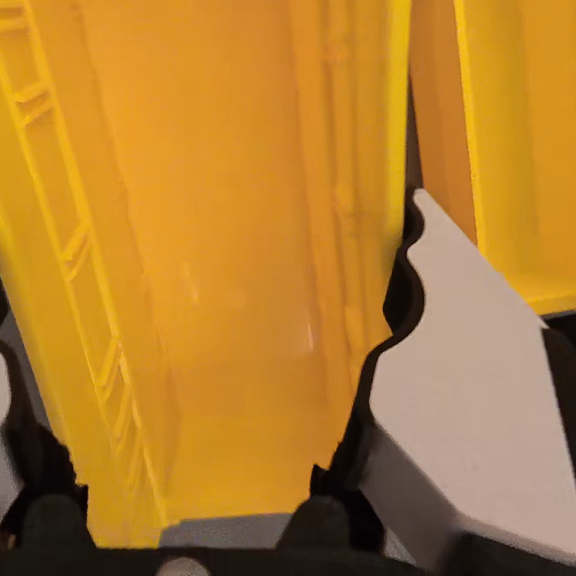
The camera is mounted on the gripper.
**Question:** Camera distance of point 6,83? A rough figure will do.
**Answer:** 12 centimeters.

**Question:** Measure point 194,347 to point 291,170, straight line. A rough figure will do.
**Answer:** 10 centimeters.

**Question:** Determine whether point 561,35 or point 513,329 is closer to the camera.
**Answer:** Point 513,329.

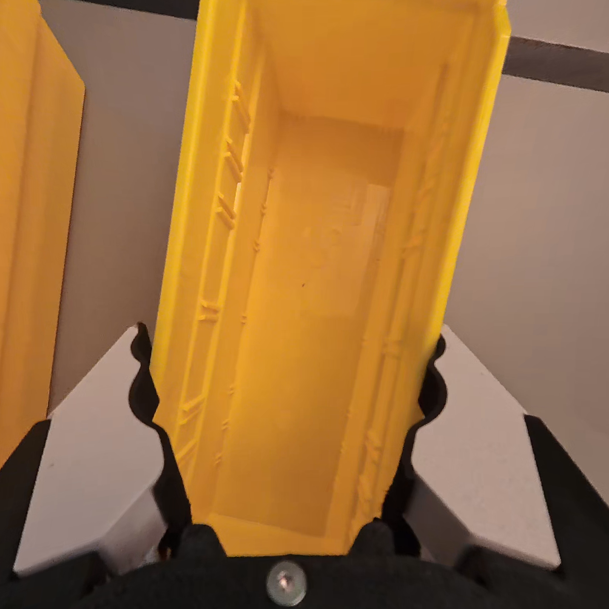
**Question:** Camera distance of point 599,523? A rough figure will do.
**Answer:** 6 centimeters.

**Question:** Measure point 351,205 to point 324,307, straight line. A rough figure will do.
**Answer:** 6 centimeters.

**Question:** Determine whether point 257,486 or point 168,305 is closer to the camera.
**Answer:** Point 168,305.

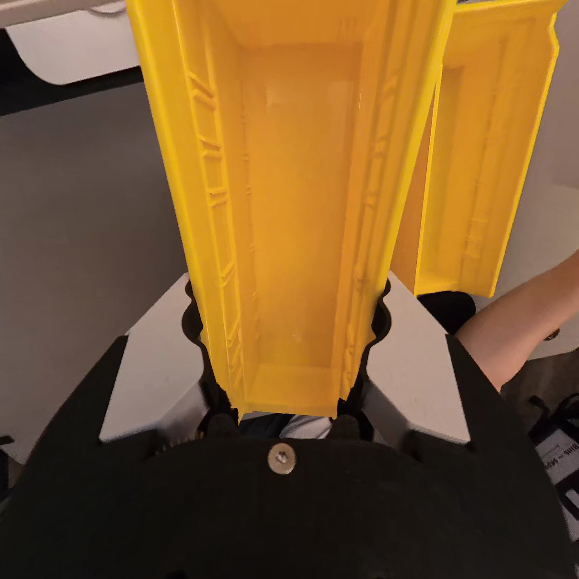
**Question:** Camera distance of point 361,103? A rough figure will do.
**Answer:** 15 centimeters.

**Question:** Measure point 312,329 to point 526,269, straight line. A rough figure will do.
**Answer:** 43 centimeters.

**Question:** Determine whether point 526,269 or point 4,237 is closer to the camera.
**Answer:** Point 4,237.

